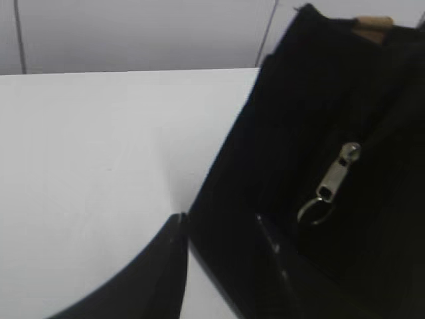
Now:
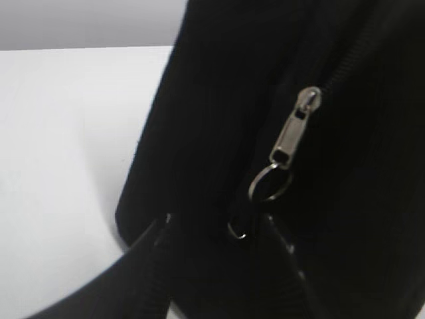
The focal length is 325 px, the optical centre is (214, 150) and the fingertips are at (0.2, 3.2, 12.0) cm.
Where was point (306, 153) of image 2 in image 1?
[345, 193]
